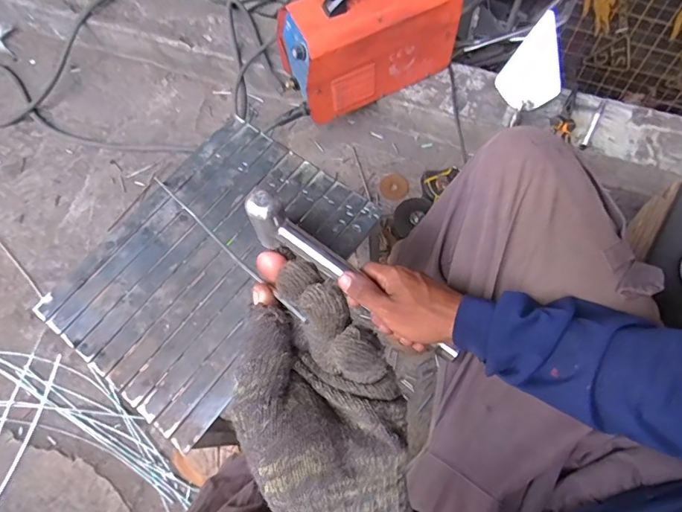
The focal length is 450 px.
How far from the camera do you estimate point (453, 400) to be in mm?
439

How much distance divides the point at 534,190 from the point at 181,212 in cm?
40.5

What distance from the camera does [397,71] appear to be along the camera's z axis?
3.012ft

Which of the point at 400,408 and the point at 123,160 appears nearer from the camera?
the point at 400,408

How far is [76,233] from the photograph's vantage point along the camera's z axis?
1.000m

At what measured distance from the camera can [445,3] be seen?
0.808 metres

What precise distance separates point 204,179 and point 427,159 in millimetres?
593

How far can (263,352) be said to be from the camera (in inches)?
9.04

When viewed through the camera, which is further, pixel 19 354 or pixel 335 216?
pixel 19 354

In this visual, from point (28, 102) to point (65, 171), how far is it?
24.5 cm

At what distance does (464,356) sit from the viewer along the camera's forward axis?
1.494ft

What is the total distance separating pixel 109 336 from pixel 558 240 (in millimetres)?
487

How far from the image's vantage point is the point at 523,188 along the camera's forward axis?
44.9 cm

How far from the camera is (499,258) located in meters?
0.455

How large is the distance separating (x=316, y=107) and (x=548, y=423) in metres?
0.703

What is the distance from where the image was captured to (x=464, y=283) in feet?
1.560

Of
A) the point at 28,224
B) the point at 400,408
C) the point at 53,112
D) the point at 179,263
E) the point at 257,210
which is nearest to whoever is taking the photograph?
the point at 400,408

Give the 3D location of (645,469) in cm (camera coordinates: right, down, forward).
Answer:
(25.4, 17.8, 37.7)

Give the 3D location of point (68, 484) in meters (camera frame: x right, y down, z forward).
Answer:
(-0.494, 0.415, 0.822)

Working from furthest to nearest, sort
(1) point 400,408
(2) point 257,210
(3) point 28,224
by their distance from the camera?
(3) point 28,224
(2) point 257,210
(1) point 400,408

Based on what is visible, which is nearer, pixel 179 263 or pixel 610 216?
pixel 610 216

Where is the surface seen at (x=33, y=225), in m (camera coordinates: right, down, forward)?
(-0.689, -0.067, 1.014)

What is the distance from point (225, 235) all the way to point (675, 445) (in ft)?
1.562
